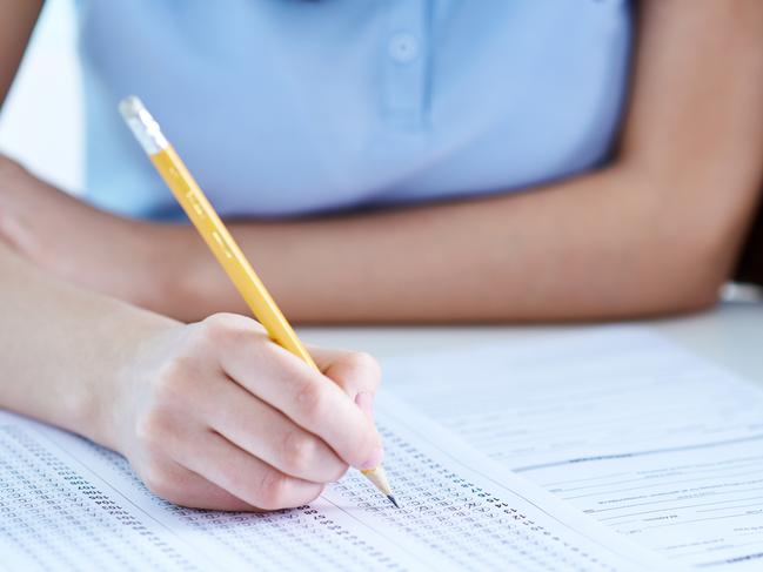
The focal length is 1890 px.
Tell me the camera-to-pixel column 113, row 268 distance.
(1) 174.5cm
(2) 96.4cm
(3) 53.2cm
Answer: (2)
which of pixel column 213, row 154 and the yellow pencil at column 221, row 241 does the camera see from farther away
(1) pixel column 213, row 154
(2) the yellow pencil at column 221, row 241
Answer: (1)
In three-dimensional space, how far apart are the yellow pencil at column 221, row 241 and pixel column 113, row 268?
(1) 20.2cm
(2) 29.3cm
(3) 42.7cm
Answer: (2)
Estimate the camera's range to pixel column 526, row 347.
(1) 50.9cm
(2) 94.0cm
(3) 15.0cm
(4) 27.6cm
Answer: (2)
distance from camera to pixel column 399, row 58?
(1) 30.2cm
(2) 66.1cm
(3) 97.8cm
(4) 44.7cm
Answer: (3)
